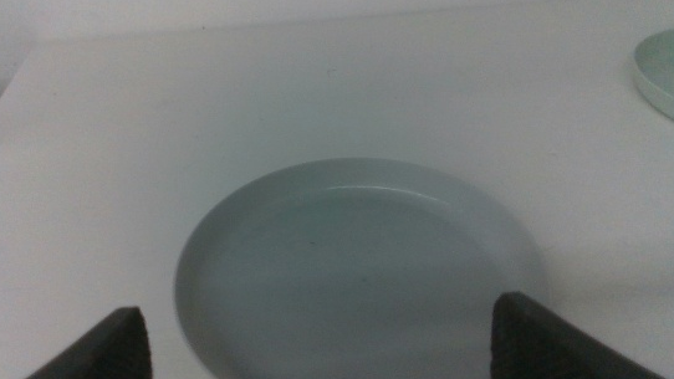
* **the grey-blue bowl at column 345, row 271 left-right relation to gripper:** right
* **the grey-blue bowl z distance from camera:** 0.313 m
